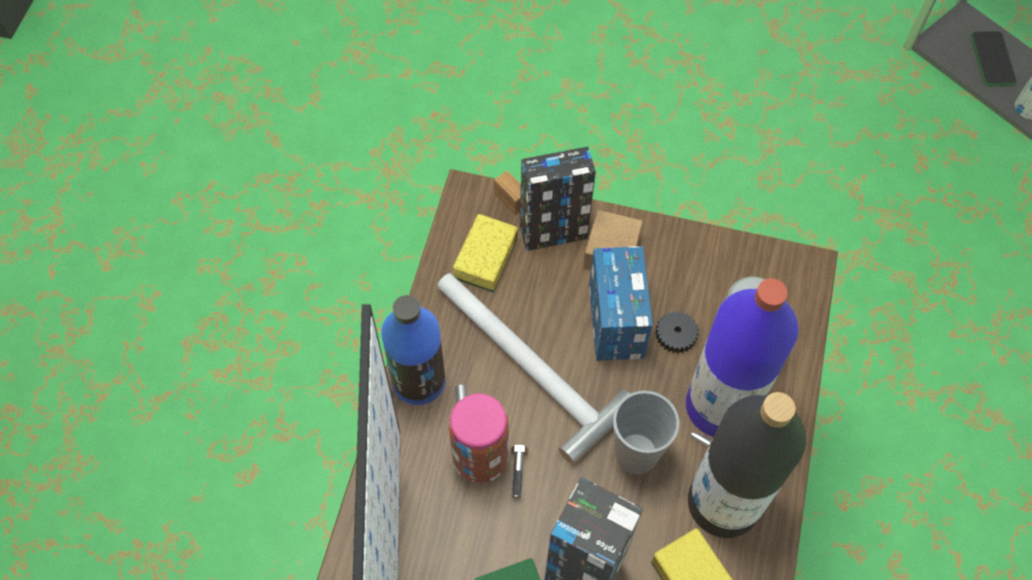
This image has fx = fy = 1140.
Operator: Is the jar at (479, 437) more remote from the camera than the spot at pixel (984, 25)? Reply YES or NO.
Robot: NO.
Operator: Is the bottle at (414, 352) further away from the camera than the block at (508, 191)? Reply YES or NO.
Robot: NO.
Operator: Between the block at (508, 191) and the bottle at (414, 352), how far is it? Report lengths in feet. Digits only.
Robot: 1.1
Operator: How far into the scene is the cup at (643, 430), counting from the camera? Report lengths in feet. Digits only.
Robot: 4.6
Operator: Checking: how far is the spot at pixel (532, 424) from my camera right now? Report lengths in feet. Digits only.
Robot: 4.6
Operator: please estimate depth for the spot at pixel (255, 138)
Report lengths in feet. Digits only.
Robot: 7.9
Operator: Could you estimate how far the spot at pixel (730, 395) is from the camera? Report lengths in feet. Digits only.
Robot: 4.2
